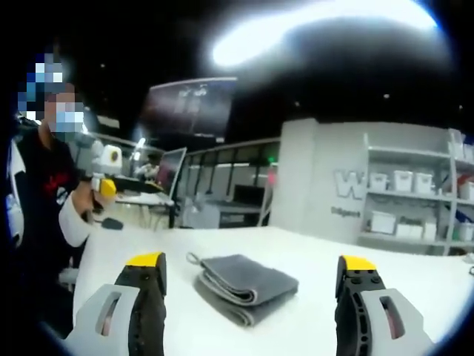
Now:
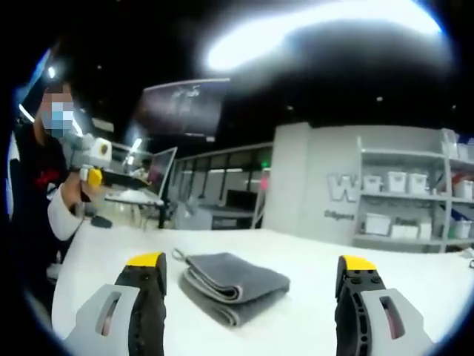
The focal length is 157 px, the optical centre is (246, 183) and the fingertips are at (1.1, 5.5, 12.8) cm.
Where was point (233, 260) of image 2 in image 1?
[245, 262]
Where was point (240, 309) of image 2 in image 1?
[255, 310]
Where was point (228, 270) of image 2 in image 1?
[241, 272]
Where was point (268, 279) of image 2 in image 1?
[278, 281]
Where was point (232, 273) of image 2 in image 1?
[245, 275]
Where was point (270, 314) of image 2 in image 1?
[281, 314]
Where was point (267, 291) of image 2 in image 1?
[279, 293]
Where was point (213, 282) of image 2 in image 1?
[229, 286]
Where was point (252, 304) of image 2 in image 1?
[265, 305]
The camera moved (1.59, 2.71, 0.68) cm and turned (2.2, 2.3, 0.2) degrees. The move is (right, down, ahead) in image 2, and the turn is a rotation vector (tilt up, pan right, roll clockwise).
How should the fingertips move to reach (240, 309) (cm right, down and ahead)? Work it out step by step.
Same point in image 1: (255, 310)
Lens distortion: too large to triangulate
Estimated depth ≈ 19.5 cm
Right of the camera ≈ -1.0 cm
Down from the camera ≈ 20.5 cm
From the fingertips = (right, down, depth) − fingertips = (-1.0, 20.5, 19.5) − (1.1, 5.5, 12.8) = (-2.1, 15.0, 6.7) cm
Between the fingers? no
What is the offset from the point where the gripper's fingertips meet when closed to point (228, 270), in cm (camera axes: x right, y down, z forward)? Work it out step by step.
Same point in image 1: (241, 272)
Lens distortion: too large to triangulate
Estimated depth ≈ 28.6 cm
Right of the camera ≈ -3.8 cm
Down from the camera ≈ 17.9 cm
From the fingertips = (right, down, depth) − fingertips = (-3.8, 17.9, 28.6) − (1.1, 5.5, 12.8) = (-4.9, 12.4, 15.8) cm
Between the fingers? no
